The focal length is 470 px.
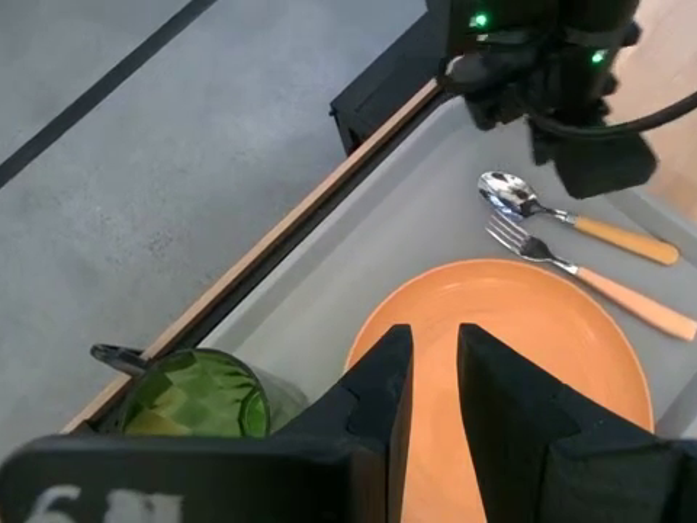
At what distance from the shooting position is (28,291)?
4.730 feet

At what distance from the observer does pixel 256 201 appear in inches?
55.97

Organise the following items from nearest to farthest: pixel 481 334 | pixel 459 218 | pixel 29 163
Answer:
pixel 481 334 < pixel 459 218 < pixel 29 163

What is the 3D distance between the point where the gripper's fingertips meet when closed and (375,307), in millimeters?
340

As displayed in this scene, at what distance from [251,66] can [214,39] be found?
18.8cm

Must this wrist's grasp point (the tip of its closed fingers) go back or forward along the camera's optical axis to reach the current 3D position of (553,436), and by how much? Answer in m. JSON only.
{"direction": "back", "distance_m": 0.051}

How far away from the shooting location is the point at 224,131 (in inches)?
59.90

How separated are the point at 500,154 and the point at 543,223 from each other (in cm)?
8.6

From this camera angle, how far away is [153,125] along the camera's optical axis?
1.57m

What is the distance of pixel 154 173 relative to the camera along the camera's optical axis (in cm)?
150.9

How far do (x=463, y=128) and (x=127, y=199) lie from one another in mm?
1281

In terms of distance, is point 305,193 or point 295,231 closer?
point 295,231

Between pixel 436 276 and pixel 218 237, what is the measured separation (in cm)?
108.3

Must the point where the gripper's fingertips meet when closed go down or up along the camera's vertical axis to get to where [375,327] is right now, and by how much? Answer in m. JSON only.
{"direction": "down", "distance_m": 0.039}

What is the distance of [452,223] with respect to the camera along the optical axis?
1.513 ft

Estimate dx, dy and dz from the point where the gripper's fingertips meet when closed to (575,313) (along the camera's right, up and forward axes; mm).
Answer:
(181, -25, 289)

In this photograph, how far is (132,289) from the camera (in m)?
1.39

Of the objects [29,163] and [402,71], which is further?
[29,163]

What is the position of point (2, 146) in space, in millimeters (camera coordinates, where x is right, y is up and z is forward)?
(-1136, 380, 1639)

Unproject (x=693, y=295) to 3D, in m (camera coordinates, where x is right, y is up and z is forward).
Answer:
(0.318, -0.031, 0.404)

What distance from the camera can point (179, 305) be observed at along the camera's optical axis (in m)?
1.35

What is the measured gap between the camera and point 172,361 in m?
0.31

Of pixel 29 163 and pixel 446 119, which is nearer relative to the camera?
pixel 446 119

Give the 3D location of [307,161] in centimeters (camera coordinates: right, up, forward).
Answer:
(-12.2, 30.1, 144.1)

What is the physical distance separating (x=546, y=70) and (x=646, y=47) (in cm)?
28.9

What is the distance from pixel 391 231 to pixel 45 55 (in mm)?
1825

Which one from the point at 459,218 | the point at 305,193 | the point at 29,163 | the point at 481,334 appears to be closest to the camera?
the point at 481,334
